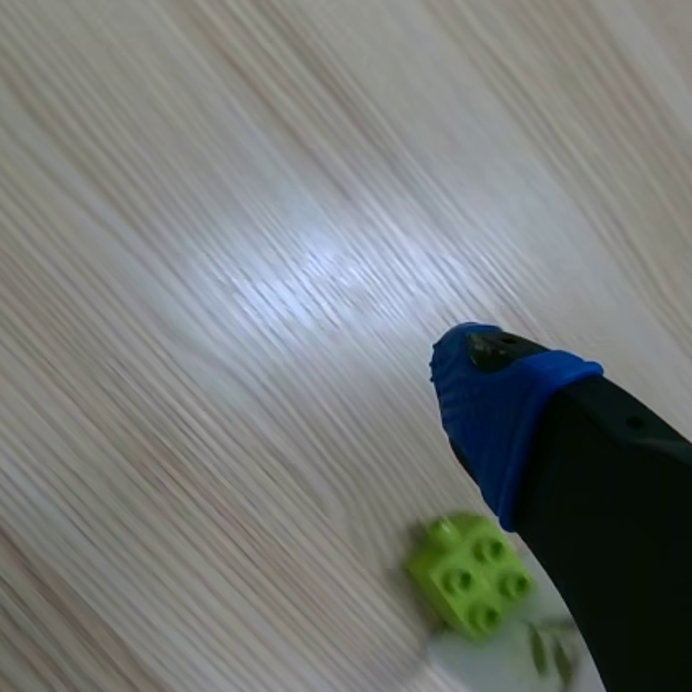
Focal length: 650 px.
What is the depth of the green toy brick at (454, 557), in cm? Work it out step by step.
True span ≈ 4.1 cm
Edge pixels: (425, 528), (508, 611)
Span in the image = √((508 - 425)² + (611 - 528)²) = 117 px
Depth = focal length × true span / span in the image = 650 × 4.1 / 117 = 22.8 cm
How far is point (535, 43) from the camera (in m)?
0.283
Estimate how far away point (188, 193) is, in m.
0.232
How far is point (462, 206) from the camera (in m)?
0.265
